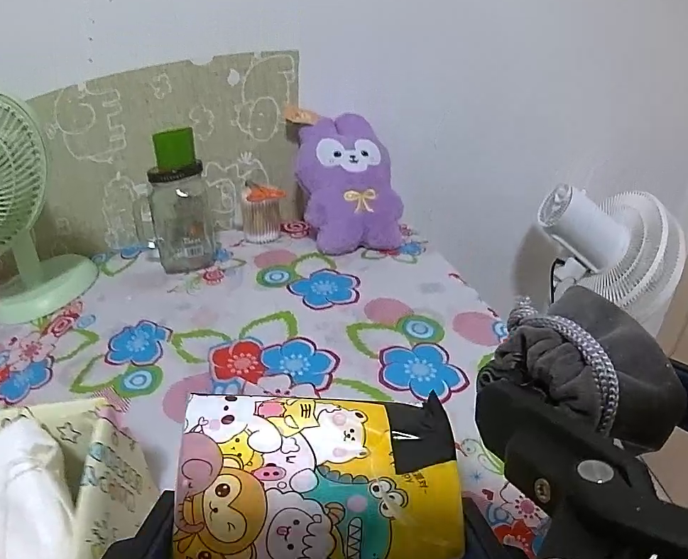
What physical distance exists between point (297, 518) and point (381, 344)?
1.089ft

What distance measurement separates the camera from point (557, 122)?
2.473 feet

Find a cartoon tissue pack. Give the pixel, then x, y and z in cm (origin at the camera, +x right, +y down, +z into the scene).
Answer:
[317,486], at (-0.6, 4.8, 9.4)

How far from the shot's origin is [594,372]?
0.095 m

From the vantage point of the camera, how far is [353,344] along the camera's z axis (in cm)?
41.6

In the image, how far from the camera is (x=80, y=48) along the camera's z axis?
0.498m

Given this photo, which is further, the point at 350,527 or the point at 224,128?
the point at 224,128

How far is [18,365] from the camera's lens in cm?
38.7

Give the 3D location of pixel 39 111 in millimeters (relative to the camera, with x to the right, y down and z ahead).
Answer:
(-443, -289, 516)

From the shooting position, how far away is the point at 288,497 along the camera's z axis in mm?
92

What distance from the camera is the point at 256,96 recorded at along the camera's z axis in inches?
24.26

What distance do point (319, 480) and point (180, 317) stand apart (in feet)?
1.334

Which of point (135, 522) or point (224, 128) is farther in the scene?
point (224, 128)

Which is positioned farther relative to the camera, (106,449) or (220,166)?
(220,166)

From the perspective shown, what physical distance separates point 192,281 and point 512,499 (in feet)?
1.451

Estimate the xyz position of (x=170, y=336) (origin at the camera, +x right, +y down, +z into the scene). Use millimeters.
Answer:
(-181, 54, 429)

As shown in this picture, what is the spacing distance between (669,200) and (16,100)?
1.320m

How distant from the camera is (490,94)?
27.62 inches
